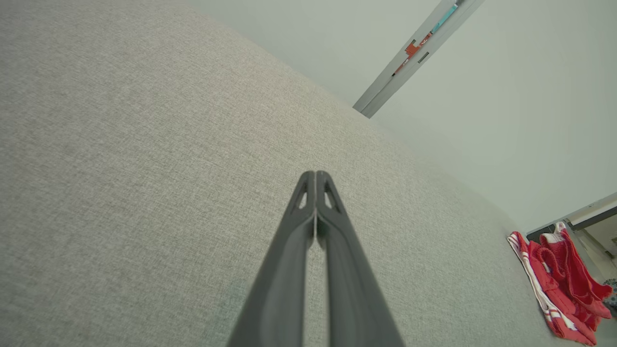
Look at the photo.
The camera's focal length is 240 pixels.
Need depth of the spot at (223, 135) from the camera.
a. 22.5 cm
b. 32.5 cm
a.
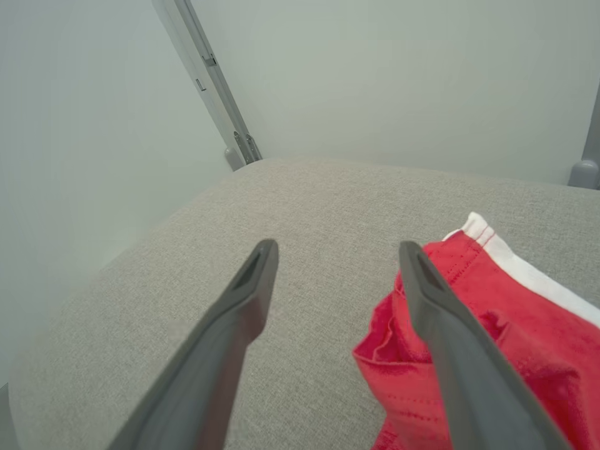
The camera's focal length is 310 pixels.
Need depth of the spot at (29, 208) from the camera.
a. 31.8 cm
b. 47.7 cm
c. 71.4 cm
c.
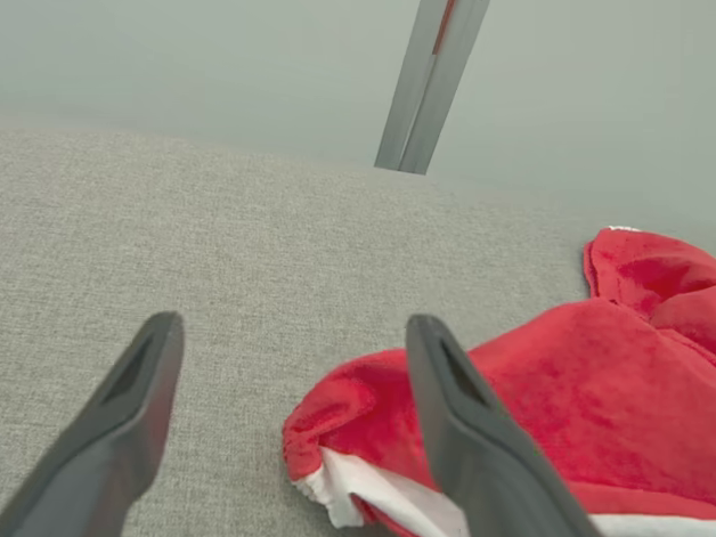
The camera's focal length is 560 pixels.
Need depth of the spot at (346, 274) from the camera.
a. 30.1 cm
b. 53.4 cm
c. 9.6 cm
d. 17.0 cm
a.
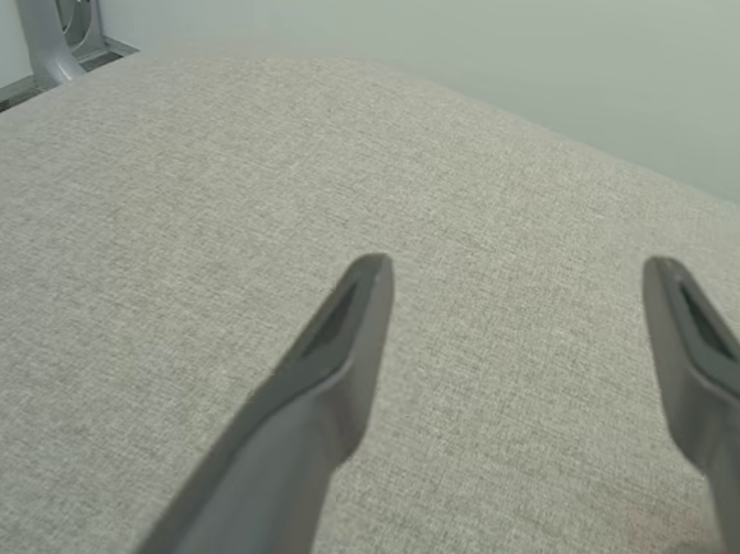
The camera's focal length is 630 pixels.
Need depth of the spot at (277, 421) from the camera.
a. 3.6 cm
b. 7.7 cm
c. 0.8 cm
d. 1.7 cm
b.
